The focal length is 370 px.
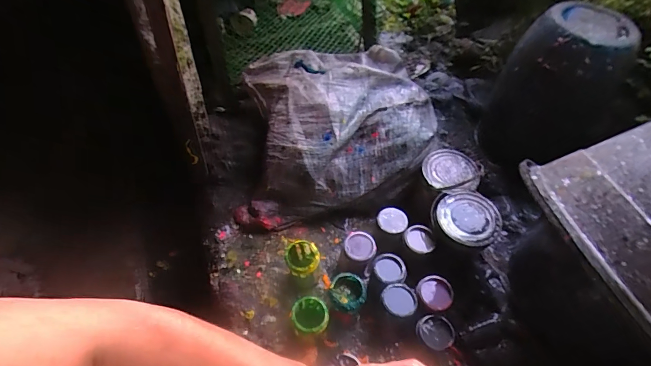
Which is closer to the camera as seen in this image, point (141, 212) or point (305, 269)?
point (305, 269)

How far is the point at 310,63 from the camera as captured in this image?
138.7 cm

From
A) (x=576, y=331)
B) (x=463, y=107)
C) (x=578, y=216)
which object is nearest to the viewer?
(x=578, y=216)

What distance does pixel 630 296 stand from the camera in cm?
59.2

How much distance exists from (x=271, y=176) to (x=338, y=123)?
288mm

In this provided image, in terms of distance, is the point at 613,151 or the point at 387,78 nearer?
the point at 613,151

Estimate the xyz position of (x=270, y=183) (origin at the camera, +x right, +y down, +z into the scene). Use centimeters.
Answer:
(-19.0, 0.1, 126.3)

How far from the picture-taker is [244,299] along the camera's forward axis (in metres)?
1.134

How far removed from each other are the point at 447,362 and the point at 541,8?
4.385ft

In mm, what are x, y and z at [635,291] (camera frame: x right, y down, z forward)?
(496, 173, 591)

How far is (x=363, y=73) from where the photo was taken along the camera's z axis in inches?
52.76

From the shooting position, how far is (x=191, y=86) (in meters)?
1.181

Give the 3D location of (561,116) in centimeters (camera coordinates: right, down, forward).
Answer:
(78.7, -22.1, 123.1)

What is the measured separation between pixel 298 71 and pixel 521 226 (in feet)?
3.132

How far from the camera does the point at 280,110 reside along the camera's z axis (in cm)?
126.4

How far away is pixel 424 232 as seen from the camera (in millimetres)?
1121

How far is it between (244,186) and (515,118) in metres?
0.987

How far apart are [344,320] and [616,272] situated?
0.657m

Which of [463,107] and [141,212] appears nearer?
[141,212]

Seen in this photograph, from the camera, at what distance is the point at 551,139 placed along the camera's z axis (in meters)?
1.303

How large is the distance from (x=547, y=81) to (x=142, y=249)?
1.569 metres

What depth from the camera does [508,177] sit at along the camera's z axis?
129.5 cm

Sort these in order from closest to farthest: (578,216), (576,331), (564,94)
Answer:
(578,216)
(576,331)
(564,94)
